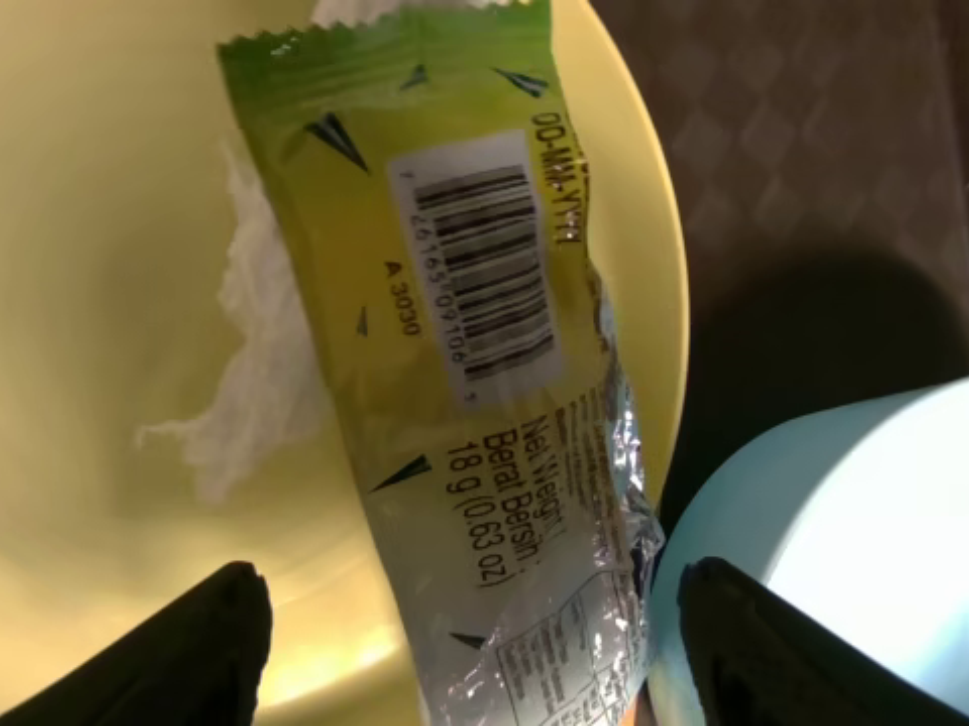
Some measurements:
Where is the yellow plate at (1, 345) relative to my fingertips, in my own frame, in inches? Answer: Left 3.2 inches / up 1.0 inches / forward 1.3 inches.
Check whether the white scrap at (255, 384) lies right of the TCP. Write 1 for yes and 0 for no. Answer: 0
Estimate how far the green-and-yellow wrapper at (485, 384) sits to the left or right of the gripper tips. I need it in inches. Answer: Right 0.1 inches.
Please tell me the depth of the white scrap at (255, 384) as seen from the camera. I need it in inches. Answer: 4.9 inches.
